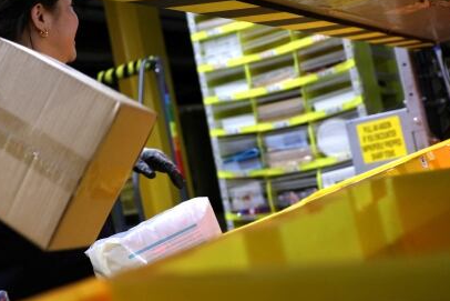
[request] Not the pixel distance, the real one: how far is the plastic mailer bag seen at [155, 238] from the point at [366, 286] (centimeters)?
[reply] 144.5 cm
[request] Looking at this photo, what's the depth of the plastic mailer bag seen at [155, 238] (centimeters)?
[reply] 227.5 cm
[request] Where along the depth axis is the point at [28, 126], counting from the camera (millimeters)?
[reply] 1485 mm
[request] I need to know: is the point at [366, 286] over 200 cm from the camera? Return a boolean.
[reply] false
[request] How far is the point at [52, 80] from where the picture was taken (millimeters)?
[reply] 1459 mm
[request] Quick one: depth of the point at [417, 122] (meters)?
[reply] 3.343 m
